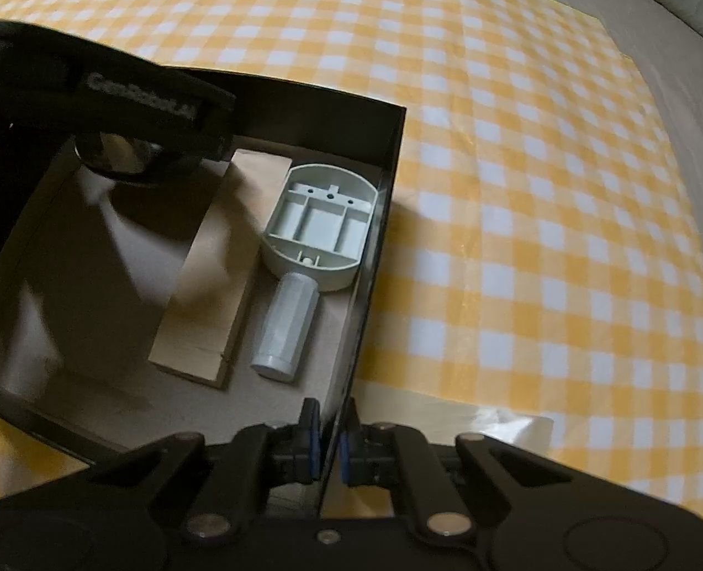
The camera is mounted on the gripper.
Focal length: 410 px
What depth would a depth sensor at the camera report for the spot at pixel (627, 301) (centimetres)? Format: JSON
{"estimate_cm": 23.1}

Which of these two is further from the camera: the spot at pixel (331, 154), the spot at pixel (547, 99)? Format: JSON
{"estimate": "spot at pixel (547, 99)"}

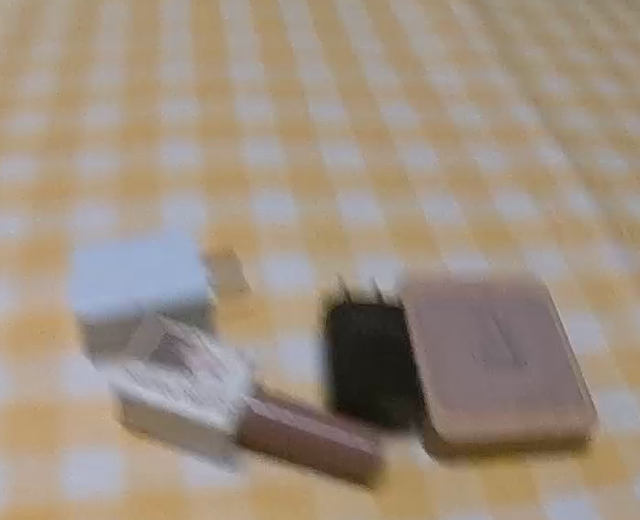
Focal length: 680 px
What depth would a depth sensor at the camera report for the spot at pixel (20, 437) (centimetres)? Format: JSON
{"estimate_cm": 20.4}

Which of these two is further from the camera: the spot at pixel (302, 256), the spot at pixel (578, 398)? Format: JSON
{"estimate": "spot at pixel (302, 256)"}

